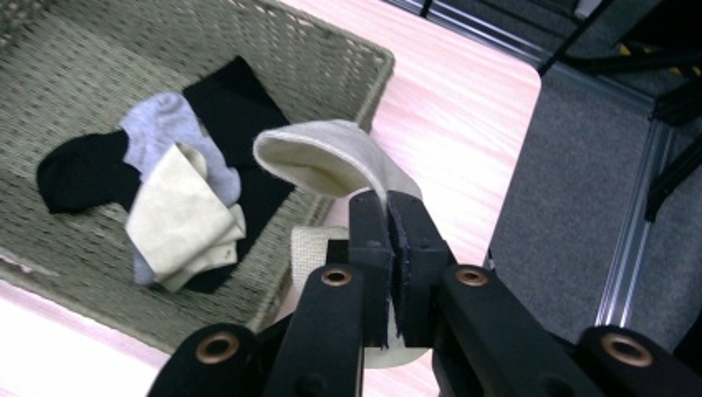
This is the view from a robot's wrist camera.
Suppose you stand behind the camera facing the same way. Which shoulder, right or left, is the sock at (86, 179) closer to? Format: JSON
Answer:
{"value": "left"}
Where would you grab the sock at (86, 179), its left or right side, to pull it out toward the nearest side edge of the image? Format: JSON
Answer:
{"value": "left"}
